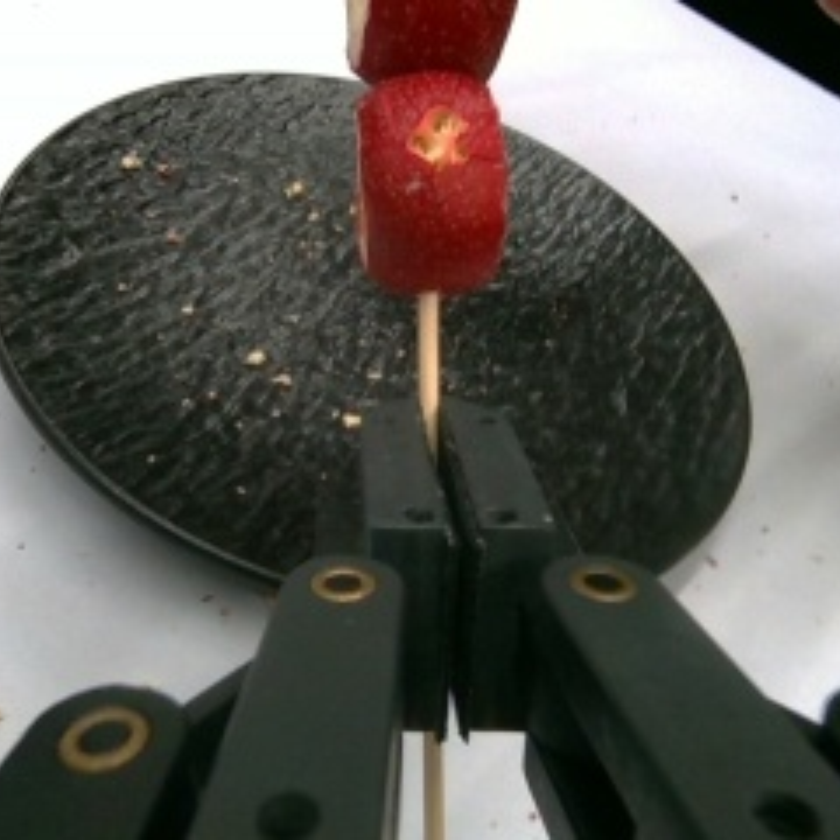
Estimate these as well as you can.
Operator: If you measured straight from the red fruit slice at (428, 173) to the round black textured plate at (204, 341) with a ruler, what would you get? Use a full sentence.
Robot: A straight line from the red fruit slice at (428, 173) to the round black textured plate at (204, 341) would be 4.5 inches long.
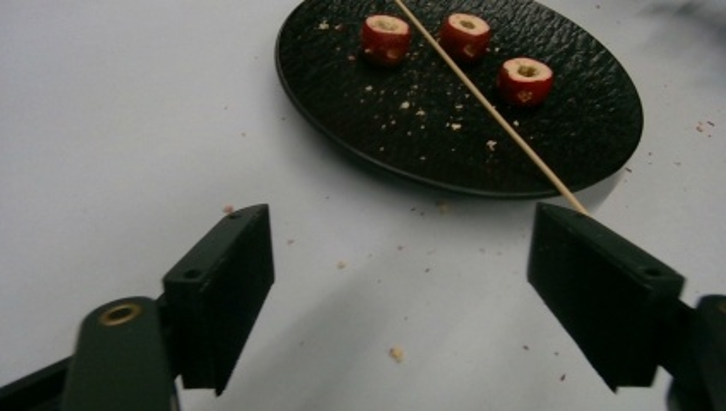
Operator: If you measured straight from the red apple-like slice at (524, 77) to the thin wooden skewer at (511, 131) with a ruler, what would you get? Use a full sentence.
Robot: A straight line from the red apple-like slice at (524, 77) to the thin wooden skewer at (511, 131) would be 1.3 inches long.
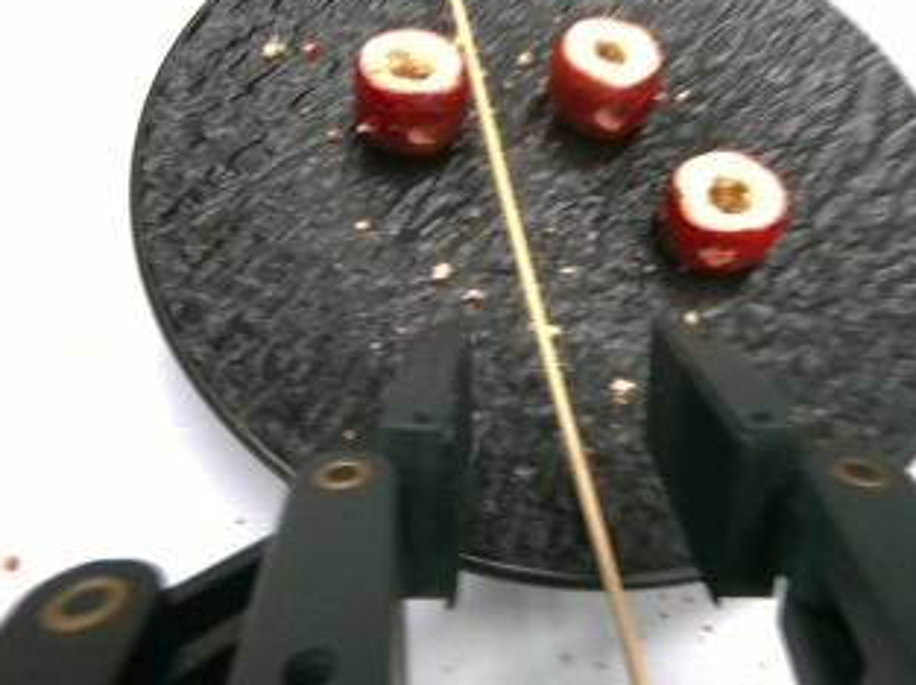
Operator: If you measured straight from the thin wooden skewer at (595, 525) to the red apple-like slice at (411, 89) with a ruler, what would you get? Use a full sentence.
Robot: A straight line from the thin wooden skewer at (595, 525) to the red apple-like slice at (411, 89) would be 4.2 inches long.
